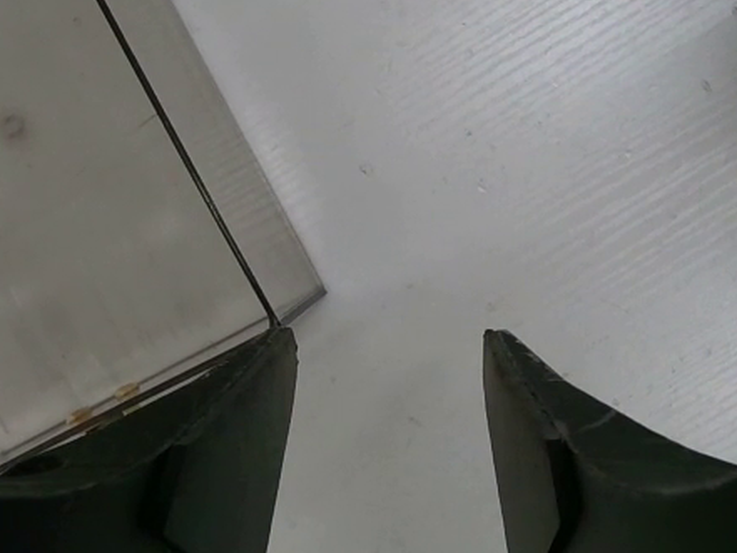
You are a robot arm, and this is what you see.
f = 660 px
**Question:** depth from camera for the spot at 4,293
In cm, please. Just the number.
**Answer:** 26.4

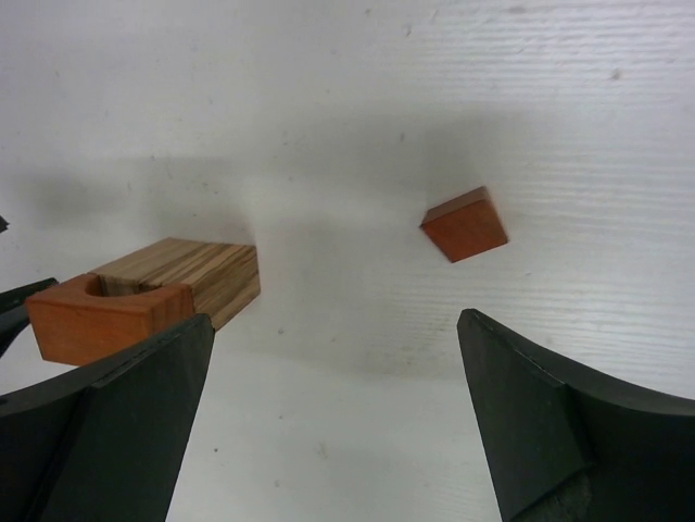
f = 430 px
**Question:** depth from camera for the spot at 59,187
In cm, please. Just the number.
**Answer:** 26.2

